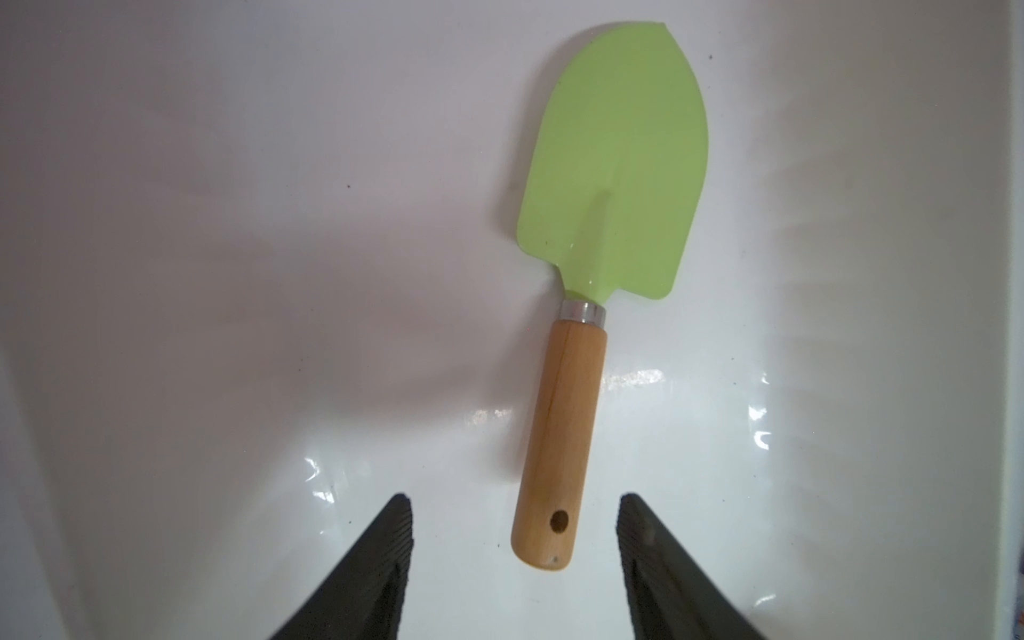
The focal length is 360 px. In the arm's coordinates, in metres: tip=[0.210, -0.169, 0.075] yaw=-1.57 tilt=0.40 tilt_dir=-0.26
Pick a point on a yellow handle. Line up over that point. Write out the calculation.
Yellow handle: at (545, 521)
Where the gripper would land: (498, 429)
Gap right in the picture ≈ 0.015 m
Gap up in the picture ≈ -0.020 m
Picture right, in the arm's axes = (cos(yaw), sin(yaw)) = (cos(-1.57), sin(-1.57)) = (0.001, -1.000)
Picture up, in the arm's axes = (-sin(yaw), cos(yaw)) = (1.000, 0.001)
Move = gap right × picture right + gap up × picture up = 0.015 × (0.001, -1.000) + (-0.020) × (1.000, 0.001) = (-0.020, -0.015) m
New position = tip + move = (0.210, -0.169) + (-0.020, -0.015) = (0.190, -0.184) m
Length of the move = √((-0.020)² + (-0.015)²) = 0.025 m
Already lined up (within 0.02 m)? 0.025 ≥ 0.02, so no
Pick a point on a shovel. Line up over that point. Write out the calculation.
Shovel: at (620, 154)
Where the gripper would land: (498, 429)
Gap right in the picture ≈ 0.045 m
Gap up in the picture ≈ 0.103 m
Picture right, in the arm's axes = (cos(yaw), sin(yaw)) = (cos(-1.57), sin(-1.57)) = (0.001, -1.000)
Picture up, in the arm's axes = (-sin(yaw), cos(yaw)) = (1.000, 0.001)
Move = gap right × picture right + gap up × picture up = 0.045 × (0.001, -1.000) + 0.103 × (1.000, 0.001) = (0.103, -0.045) m
New position = tip + move = (0.210, -0.169) + (0.103, -0.045) = (0.313, -0.214) m
Length of the move = √(0.103² + (-0.045)²) = 0.112 m
Already lined up (within 0.02 m)? 0.112 ≥ 0.02, so no
